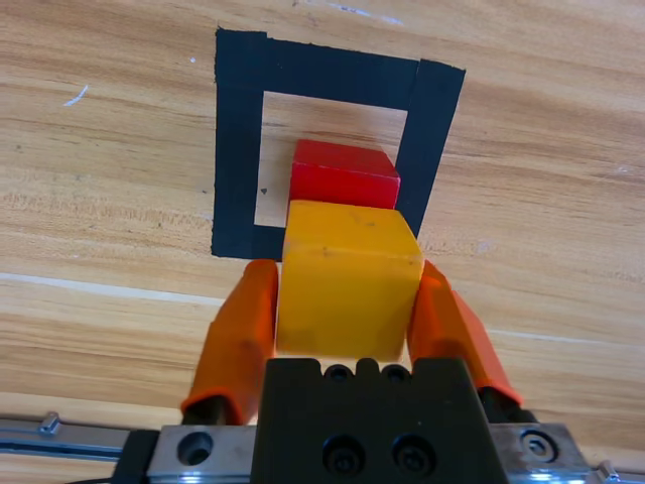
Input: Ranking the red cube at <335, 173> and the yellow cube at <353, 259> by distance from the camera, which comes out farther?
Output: The red cube
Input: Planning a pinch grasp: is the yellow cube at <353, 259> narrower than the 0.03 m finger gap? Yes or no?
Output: No
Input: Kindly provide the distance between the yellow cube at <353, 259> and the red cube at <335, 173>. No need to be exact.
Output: About 0.04 m
